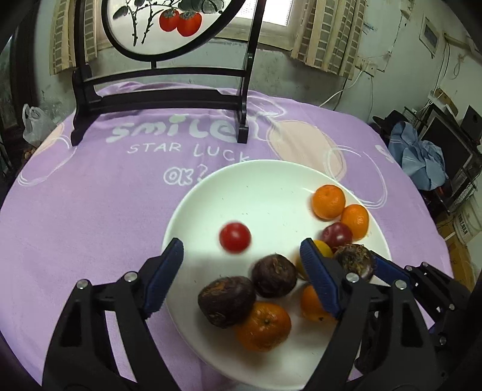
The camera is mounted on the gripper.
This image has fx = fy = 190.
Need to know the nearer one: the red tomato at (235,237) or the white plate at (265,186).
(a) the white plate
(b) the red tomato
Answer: b
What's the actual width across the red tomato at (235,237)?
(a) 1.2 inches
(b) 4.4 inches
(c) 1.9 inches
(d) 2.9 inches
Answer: a
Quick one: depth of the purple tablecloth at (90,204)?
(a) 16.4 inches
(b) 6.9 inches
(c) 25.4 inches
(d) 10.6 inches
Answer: b
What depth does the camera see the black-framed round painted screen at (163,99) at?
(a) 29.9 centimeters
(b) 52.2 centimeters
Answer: a
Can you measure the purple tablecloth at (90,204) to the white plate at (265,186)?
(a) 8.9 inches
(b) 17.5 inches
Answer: a
